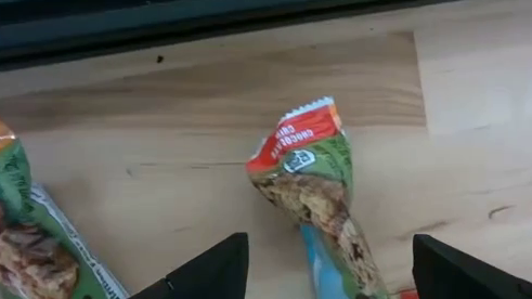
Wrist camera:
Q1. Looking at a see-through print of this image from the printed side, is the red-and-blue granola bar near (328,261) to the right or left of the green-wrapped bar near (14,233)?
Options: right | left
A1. right

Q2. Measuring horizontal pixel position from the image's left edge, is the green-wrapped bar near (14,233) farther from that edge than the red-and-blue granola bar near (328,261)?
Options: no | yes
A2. no

